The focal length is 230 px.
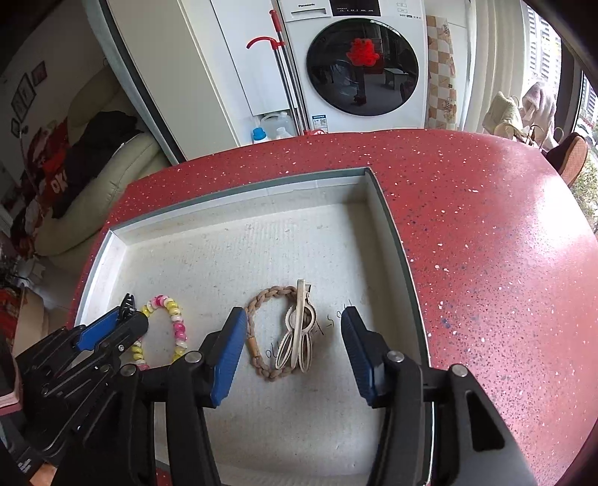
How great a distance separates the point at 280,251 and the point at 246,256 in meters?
0.028

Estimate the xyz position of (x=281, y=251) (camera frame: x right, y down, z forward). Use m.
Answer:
(-0.009, -0.003, 0.176)

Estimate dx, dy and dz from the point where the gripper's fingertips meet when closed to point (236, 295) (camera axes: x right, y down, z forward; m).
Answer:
(-0.043, -0.007, 0.035)

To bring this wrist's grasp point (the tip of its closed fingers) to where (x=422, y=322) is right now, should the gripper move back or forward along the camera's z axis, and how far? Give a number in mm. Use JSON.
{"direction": "back", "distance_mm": 34}

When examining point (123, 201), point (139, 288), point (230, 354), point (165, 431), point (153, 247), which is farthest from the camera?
point (123, 201)

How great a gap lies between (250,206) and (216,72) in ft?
2.492

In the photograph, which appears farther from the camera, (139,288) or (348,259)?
(139,288)

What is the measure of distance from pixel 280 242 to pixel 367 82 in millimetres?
994

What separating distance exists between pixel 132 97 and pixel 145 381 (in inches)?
40.19

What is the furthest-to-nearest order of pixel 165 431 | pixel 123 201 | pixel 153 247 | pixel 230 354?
pixel 123 201 > pixel 153 247 > pixel 165 431 > pixel 230 354

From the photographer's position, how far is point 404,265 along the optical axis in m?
0.115

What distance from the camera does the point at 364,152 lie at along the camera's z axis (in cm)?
23.1

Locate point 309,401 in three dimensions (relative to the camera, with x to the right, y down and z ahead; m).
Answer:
(0.010, 0.085, 0.114)

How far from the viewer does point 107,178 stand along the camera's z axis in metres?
0.579

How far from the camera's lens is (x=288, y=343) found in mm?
135

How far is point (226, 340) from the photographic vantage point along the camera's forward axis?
0.292 ft

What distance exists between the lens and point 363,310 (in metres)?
0.137

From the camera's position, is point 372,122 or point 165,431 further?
point 372,122

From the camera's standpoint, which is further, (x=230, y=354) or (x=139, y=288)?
(x=139, y=288)

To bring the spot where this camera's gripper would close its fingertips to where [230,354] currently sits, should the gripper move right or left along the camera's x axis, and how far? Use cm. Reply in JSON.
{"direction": "left", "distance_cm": 2.7}

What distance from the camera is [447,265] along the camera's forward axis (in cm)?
14.2

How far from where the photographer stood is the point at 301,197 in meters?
0.187

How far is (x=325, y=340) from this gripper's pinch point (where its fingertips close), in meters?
0.024

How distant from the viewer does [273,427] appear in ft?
0.358

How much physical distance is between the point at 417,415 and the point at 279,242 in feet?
0.503

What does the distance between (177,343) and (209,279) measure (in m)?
0.058

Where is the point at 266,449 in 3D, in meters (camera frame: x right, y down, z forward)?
(-0.016, 0.117, 0.101)
